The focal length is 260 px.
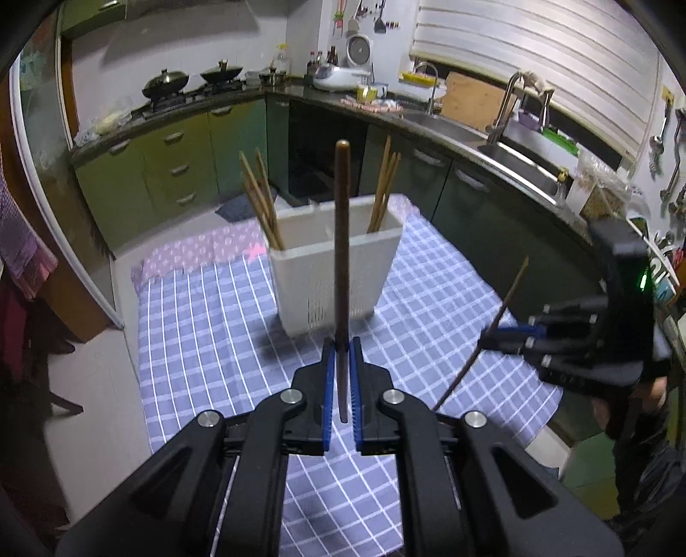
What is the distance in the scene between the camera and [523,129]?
0.891 meters

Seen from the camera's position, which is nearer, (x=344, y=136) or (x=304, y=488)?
(x=304, y=488)

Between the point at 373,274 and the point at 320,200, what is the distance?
129.6cm

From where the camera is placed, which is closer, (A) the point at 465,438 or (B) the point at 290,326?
(A) the point at 465,438

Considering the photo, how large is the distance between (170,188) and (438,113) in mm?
1634

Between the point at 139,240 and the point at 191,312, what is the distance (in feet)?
5.124

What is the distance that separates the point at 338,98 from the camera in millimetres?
1132

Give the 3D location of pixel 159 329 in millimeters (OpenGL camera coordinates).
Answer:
(-273, -73, -328)

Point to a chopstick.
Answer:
(341, 240)

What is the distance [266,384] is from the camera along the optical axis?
11.87 inches

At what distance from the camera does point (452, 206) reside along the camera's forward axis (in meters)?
0.872

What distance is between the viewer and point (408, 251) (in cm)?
48.7

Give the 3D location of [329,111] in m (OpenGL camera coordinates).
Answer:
(-0.048, 0.810, -1.070)

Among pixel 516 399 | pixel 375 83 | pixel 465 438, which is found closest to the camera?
pixel 465 438

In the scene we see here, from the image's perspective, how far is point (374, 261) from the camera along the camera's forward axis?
289 millimetres

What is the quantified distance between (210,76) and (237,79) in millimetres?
226

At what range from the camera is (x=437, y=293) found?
0.424 meters

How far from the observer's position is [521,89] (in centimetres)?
83.2
